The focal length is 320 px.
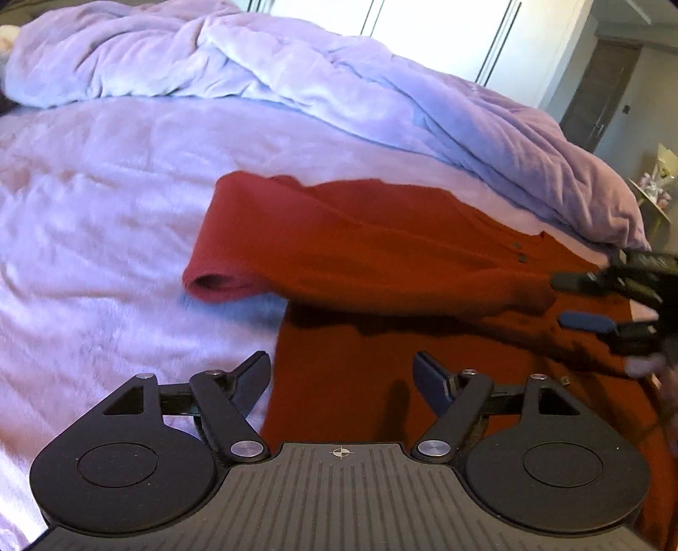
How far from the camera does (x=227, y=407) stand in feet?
0.252

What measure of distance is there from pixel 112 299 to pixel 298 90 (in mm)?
485

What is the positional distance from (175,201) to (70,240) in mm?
101

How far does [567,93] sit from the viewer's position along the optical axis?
2.492 metres

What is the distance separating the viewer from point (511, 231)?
0.384 m

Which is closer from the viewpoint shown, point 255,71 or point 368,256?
point 368,256

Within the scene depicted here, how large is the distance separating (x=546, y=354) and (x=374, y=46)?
867 millimetres

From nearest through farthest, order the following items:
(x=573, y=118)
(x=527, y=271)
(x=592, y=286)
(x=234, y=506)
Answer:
(x=234, y=506), (x=592, y=286), (x=527, y=271), (x=573, y=118)

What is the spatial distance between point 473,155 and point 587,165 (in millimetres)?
247

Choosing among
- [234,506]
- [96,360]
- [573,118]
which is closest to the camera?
[234,506]

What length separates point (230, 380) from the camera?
10.5cm

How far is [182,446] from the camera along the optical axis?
0.186 ft

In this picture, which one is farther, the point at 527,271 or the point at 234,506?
the point at 527,271

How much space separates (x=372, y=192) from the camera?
1.068 feet

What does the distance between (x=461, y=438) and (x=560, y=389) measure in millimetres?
43

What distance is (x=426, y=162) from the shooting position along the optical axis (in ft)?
1.631

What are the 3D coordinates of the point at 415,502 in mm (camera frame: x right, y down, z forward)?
(14, 40, 46)

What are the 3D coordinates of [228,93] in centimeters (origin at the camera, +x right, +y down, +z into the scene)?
(-21.5, -35.9, 51.0)

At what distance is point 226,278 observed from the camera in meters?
0.185

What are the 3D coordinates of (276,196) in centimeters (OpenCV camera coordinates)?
(-5.0, -6.4, 23.7)

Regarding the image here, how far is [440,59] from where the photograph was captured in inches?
61.79

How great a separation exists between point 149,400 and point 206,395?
1.7 cm

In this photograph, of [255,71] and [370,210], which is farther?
[255,71]
